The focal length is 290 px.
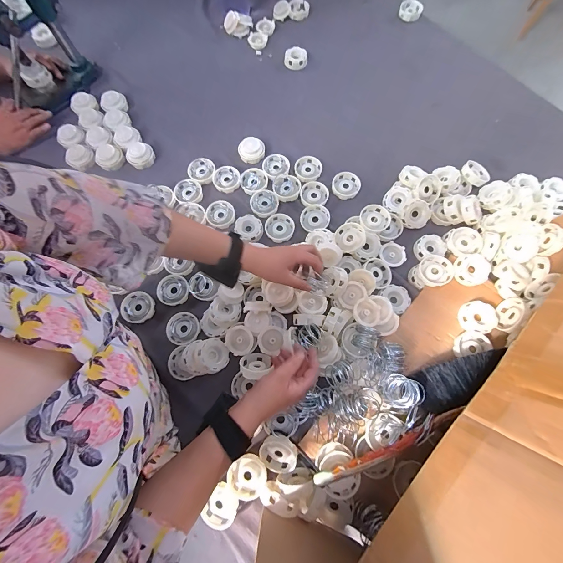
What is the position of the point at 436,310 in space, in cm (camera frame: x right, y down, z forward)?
(29.0, 5.5, 54.7)

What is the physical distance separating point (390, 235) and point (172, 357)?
491 millimetres

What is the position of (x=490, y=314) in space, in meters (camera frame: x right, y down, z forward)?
(0.375, 0.058, 0.523)

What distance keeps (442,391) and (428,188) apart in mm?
398

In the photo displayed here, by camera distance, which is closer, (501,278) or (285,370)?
(285,370)

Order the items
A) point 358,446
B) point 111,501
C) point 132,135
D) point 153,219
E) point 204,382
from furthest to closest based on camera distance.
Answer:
1. point 132,135
2. point 204,382
3. point 358,446
4. point 153,219
5. point 111,501

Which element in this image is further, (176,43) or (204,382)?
(176,43)

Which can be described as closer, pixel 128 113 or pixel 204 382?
pixel 204 382

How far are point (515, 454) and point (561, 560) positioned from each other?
0.232 feet

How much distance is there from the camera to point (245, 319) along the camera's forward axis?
53.9cm

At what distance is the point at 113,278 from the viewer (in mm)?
361

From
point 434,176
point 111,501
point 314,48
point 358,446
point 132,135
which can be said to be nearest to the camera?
point 111,501

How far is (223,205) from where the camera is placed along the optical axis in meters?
0.629

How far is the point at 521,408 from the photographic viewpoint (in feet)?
0.954

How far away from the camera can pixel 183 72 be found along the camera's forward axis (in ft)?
2.522

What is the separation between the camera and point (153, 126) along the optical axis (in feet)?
2.384

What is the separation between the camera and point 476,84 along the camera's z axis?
0.722 meters

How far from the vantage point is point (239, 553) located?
0.436 metres

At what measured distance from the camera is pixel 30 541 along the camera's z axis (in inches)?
6.66

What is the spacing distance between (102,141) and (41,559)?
750 mm

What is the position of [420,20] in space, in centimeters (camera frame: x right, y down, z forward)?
(37.3, -70.1, 78.2)

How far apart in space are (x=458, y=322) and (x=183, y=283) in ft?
1.727

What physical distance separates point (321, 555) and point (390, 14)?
1.163 meters
